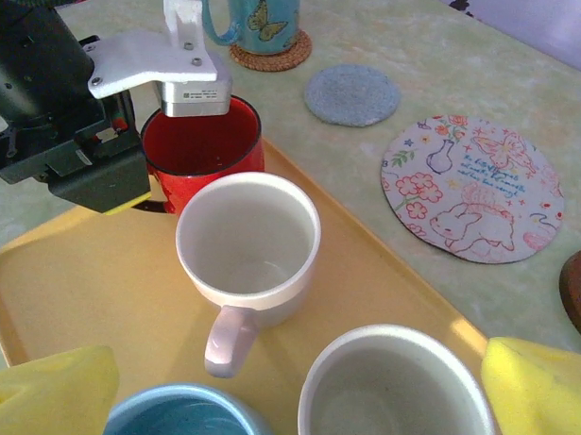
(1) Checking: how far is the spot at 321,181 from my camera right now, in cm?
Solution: approx. 35.8 centimetres
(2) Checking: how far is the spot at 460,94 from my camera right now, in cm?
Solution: approx. 42.9 centimetres
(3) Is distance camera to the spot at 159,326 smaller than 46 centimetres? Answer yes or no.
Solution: yes
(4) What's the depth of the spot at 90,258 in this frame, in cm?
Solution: approx. 30.8 centimetres
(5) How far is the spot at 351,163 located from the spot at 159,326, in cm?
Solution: approx. 23.1 centimetres
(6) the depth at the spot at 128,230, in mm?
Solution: approx. 323 millimetres
